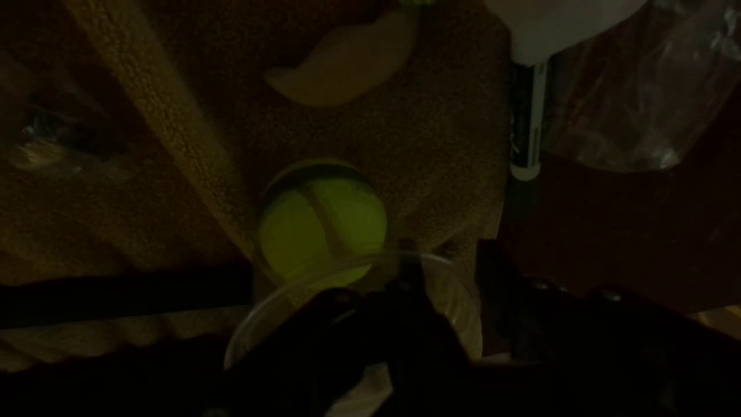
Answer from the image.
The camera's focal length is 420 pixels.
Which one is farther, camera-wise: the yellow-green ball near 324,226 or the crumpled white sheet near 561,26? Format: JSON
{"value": "yellow-green ball"}
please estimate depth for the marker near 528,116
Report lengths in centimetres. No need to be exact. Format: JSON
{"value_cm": 21}
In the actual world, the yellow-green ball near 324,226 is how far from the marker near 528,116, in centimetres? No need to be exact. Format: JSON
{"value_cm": 12}
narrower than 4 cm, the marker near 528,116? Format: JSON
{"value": true}
